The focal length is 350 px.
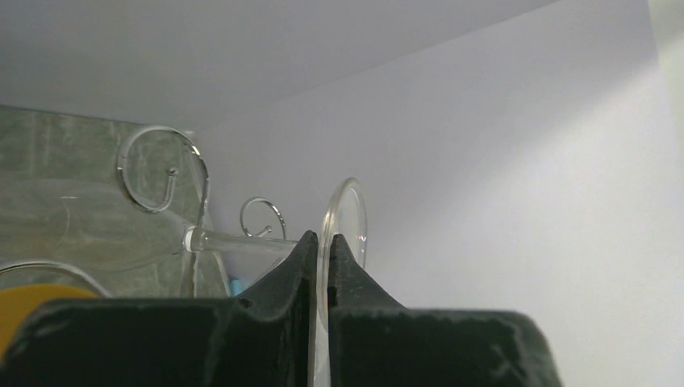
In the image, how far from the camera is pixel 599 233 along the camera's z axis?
60.4cm

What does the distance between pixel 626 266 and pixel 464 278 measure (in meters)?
0.272

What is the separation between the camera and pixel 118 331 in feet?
0.106

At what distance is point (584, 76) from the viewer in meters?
0.587

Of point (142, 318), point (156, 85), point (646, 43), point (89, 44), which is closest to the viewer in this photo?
point (142, 318)

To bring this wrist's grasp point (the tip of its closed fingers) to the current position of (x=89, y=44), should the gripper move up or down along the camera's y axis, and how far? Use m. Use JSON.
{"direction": "up", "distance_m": 0.173}

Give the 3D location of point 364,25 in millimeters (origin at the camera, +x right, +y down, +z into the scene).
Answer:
(32, -238, 484)

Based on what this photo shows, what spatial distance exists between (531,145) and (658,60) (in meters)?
0.228

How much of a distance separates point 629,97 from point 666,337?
0.416 meters

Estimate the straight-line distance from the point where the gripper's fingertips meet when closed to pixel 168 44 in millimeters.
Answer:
363

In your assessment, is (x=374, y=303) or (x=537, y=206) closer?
(x=374, y=303)

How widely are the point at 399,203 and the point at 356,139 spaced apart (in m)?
0.152

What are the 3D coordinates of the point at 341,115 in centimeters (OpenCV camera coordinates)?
(0.1, -15.9, 69.2)

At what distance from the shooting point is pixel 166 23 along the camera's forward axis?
0.354 meters

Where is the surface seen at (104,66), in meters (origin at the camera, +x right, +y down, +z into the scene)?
(-0.275, -0.150, 0.401)

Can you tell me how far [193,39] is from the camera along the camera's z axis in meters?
0.397

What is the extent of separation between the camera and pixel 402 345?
32 millimetres

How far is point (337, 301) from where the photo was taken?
3.00 inches

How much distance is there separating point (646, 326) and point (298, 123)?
734 mm

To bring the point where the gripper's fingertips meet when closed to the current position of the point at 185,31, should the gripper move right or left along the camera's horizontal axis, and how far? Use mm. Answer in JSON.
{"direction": "left", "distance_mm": 165}

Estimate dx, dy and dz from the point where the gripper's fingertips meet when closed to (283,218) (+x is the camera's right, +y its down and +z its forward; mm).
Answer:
(-115, 30, 587)

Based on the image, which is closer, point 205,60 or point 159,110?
point 205,60

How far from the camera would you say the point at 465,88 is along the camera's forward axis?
63.3cm

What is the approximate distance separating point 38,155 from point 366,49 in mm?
489

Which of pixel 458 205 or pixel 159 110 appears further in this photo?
pixel 458 205

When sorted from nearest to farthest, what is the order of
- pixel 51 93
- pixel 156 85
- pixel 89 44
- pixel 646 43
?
pixel 89 44
pixel 51 93
pixel 156 85
pixel 646 43

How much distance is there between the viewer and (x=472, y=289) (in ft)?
2.169
